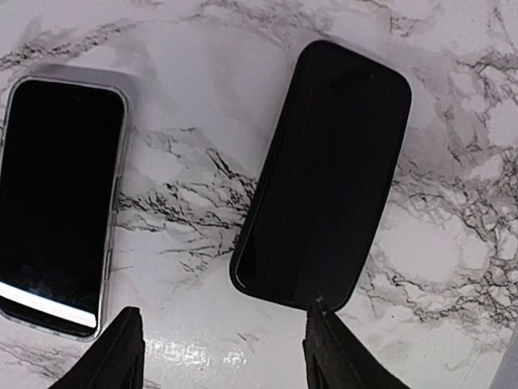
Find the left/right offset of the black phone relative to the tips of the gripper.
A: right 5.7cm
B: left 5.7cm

A: right 5.7cm

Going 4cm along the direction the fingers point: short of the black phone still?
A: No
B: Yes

B: Yes

